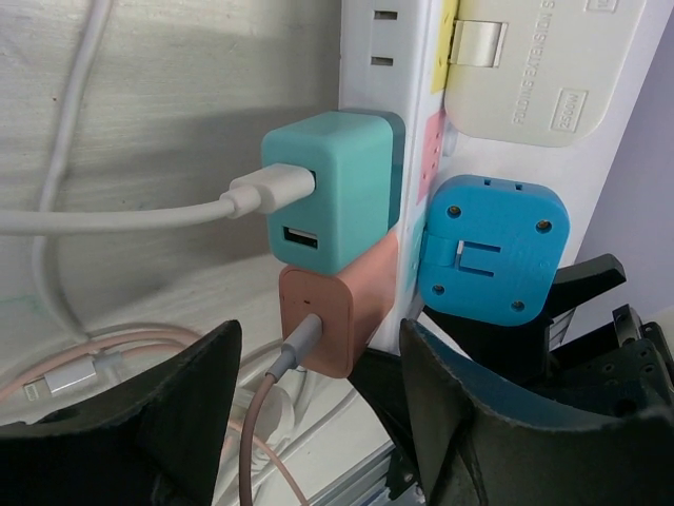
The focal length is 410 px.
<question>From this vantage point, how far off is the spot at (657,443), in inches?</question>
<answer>About 1.3 inches.</answer>
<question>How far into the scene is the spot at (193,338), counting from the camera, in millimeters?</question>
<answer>About 180 millimeters.</answer>
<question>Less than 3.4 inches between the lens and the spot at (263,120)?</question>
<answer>No.</answer>
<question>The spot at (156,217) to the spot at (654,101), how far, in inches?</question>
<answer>About 23.0 inches.</answer>
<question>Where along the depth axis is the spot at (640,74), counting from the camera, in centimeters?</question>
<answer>About 43.3 centimeters.</answer>
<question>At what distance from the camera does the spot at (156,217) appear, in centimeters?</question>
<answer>About 9.2 centimeters.</answer>
